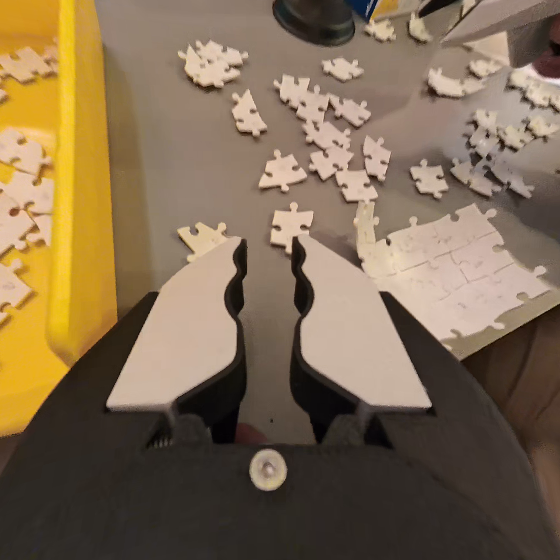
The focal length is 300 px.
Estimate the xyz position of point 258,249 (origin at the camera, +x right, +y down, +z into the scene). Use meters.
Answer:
(-0.015, -0.022, 0.197)

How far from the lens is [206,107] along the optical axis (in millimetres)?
229

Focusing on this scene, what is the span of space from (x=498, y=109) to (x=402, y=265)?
24.7cm

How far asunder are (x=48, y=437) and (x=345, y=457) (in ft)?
0.182

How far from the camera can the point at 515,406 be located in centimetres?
28.1

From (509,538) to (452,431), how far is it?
1.6 cm

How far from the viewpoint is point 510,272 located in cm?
19.6

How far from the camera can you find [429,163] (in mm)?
263

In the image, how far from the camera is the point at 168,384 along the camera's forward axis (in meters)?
0.067

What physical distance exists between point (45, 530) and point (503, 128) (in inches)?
16.15

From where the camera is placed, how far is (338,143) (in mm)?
244

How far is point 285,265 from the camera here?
0.197 meters

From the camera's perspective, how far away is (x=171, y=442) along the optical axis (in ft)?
0.213

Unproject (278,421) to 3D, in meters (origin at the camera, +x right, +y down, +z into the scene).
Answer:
(-0.001, 0.074, 0.165)

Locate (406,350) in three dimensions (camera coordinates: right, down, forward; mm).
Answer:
(31, 17, 76)

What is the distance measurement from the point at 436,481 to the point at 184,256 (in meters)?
0.165

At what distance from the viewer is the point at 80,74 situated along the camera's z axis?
4.16 inches

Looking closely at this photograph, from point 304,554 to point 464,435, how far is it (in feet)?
0.122
